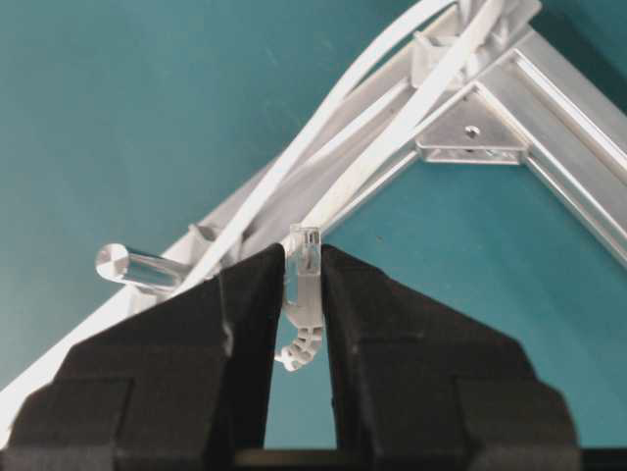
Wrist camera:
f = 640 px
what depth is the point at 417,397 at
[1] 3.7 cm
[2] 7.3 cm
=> [2] 7.3 cm
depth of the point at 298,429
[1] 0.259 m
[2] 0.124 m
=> [1] 0.259 m
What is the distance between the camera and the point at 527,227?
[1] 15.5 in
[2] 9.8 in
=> [2] 9.8 in
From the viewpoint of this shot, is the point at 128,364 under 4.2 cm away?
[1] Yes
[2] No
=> [2] No
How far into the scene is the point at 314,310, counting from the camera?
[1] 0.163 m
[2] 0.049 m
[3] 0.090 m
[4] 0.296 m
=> [1] 0.163 m
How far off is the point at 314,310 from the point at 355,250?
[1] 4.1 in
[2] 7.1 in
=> [1] 4.1 in
